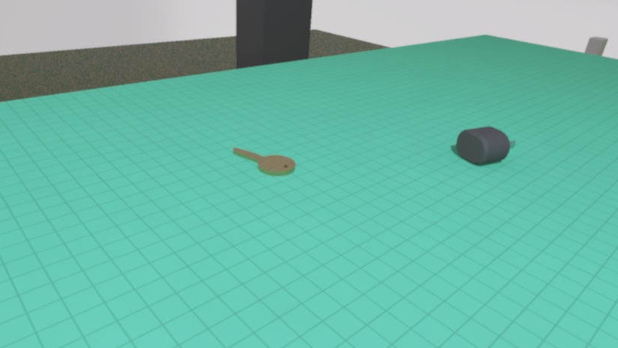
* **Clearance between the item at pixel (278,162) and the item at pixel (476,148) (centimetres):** 13
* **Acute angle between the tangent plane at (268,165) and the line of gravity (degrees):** 90
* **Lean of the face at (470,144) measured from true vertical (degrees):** 0
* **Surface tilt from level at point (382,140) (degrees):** 0
